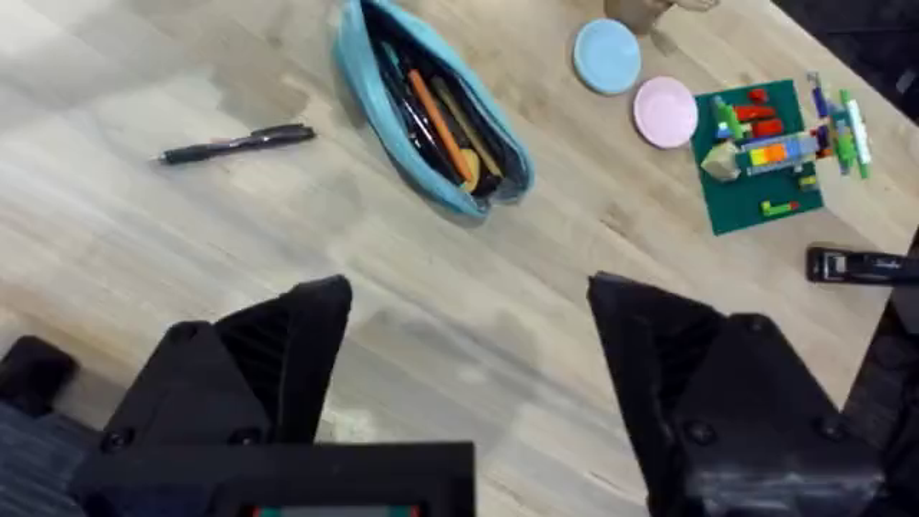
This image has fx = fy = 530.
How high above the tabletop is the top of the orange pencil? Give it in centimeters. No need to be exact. 4 cm
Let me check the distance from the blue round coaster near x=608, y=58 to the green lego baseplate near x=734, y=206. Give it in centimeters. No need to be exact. 22 cm
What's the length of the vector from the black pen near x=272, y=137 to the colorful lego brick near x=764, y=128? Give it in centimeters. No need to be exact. 53 cm
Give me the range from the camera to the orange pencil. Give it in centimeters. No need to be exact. 48 cm
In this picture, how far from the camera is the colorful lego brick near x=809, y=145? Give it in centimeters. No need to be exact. 54 cm
